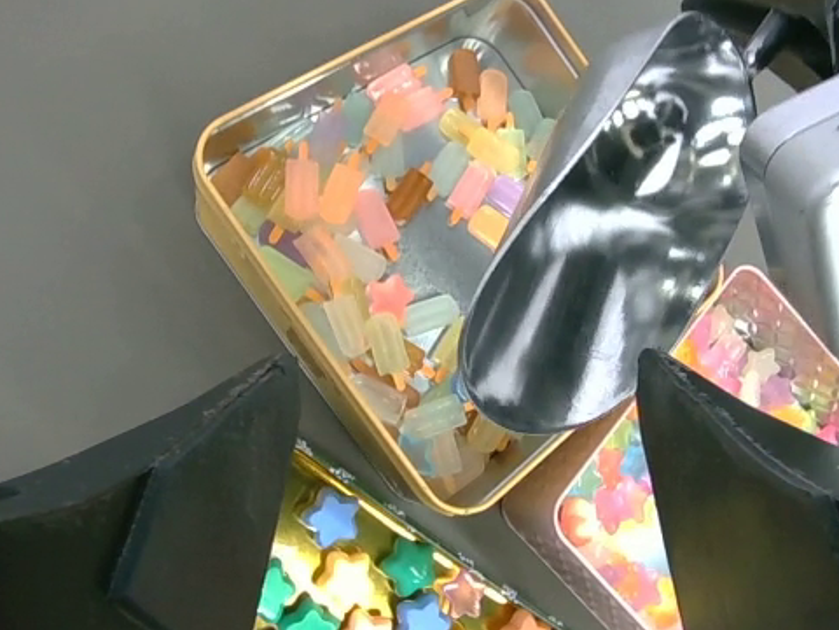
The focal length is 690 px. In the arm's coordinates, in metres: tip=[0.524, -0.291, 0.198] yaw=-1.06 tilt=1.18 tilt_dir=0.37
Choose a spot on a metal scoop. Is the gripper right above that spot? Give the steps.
Metal scoop: pixel (598, 275)
Going straight down, the gripper lands at: (362, 417)
Gap right in the picture: about 0.040 m
Gap up in the picture: about 0.029 m
Picture right, in the arm's axes = (cos(yaw), sin(yaw)) = (cos(-1.06), sin(-1.06)) = (0.489, -0.872)
Picture up, in the arm's axes = (-sin(yaw), cos(yaw)) = (0.872, 0.489)
Move = gap right * picture right + gap up * picture up = 0.040 * (0.489, -0.872) + 0.029 * (0.872, 0.489) = (0.045, -0.021) m
New position = tip + move = (0.524, -0.291) + (0.045, -0.021) = (0.569, -0.312) m
Distance to move = sqrt(0.045^2 + (-0.021)^2) = 0.050 m
Lined up (within 0.02 m)? 0.050 >= 0.02, so no
